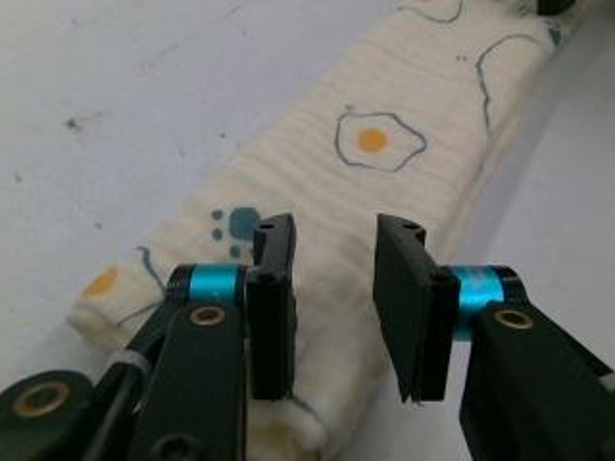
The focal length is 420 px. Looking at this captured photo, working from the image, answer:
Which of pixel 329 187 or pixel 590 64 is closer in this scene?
pixel 329 187

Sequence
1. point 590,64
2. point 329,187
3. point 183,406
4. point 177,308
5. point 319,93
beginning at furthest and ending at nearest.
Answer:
point 590,64 → point 319,93 → point 329,187 → point 177,308 → point 183,406

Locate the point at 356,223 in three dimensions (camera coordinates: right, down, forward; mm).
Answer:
(14, -2, 117)

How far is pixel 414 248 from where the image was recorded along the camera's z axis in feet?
0.282

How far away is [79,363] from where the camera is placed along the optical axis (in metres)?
0.106

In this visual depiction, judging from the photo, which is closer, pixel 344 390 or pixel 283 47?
pixel 344 390

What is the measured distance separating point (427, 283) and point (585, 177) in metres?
0.149

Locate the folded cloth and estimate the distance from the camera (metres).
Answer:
(348, 193), 0.125 metres

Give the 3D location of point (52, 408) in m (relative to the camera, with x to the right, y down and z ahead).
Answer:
(-0.032, 0.022, 0.050)

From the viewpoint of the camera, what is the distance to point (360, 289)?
102mm

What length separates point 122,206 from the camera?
132 mm

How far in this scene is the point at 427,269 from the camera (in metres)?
0.078

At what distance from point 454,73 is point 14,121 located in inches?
6.81

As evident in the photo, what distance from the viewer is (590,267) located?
0.156 meters

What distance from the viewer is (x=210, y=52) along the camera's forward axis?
17.6 centimetres

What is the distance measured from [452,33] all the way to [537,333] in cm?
17.3

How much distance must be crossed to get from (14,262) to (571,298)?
17.9 cm

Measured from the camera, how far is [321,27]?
0.200 metres
